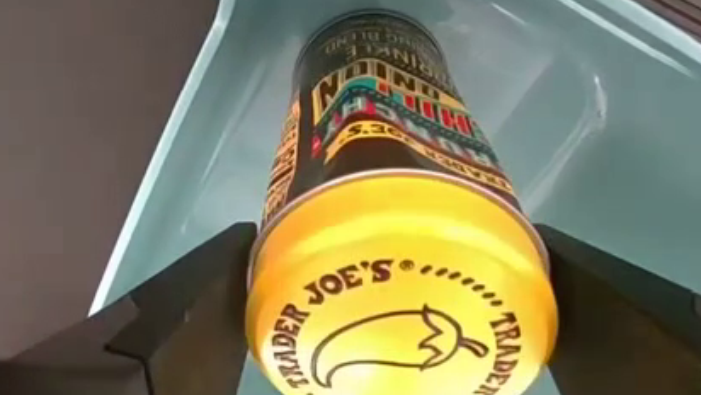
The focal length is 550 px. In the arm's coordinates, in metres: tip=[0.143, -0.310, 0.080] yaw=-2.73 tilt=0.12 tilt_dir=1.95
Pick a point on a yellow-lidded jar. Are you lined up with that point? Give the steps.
Yellow-lidded jar: pixel (397, 291)
Spot straight below the gripper: (390, 246)
Offset right in the picture: about -0.003 m
Offset up in the picture: about 0.016 m, after correcting for the viewing angle (in raw pixels, the point is below the landing spot)
Picture right, in the arm's axes = (cos(yaw), sin(yaw)) = (cos(-2.73), sin(-2.73)) = (-0.916, -0.400)
Picture up, in the arm's axes = (-sin(yaw), cos(yaw)) = (0.400, -0.916)
Move = offset right * picture right + offset up * picture up = -0.003 * (-0.916, -0.400) + 0.016 * (0.400, -0.916) = (0.009, -0.013) m
Goal = tip + move = (0.143, -0.310) + (0.009, -0.013) = (0.152, -0.323) m
Distance to move = sqrt(0.009^2 + (-0.013)^2) = 0.016 m
Lined up (within 0.02 m)? 0.016 < 0.02, so yes
